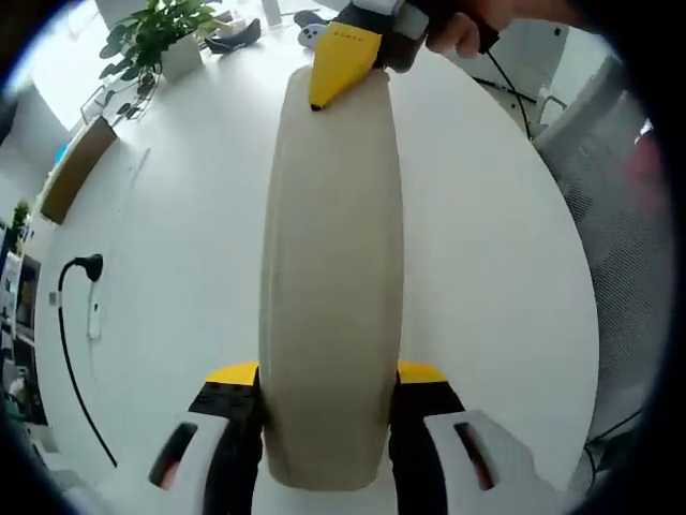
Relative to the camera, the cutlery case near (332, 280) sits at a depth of 0.077m.
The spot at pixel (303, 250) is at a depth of 0.078m.
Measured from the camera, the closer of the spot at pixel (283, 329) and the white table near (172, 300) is the spot at pixel (283, 329).
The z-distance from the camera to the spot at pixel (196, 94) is 0.293m.
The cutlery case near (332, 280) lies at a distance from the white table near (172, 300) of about 0.158m.
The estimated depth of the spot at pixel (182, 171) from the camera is 0.206m.
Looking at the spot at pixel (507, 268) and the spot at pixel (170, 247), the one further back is the spot at pixel (170, 247).
